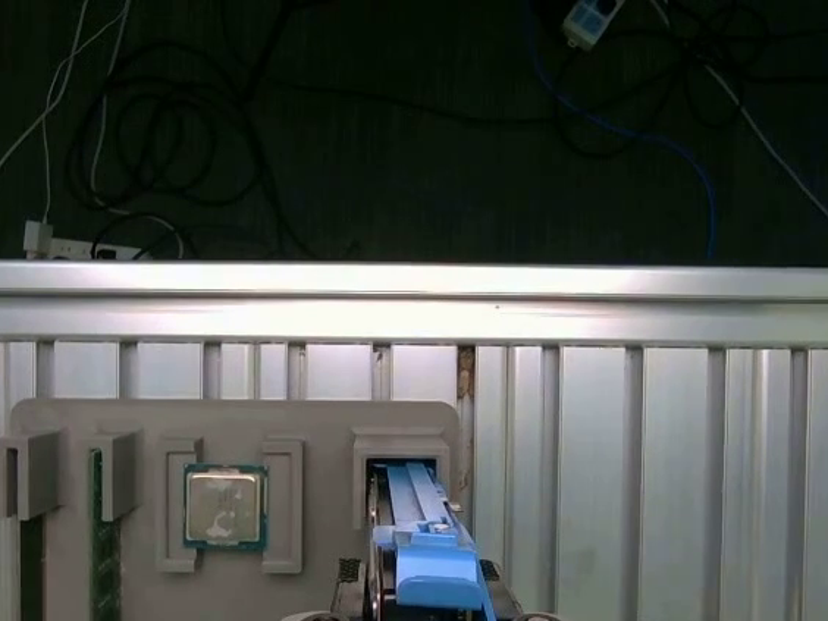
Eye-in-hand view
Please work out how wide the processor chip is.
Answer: 1.4 inches.
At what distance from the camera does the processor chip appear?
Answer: 10.0 inches.
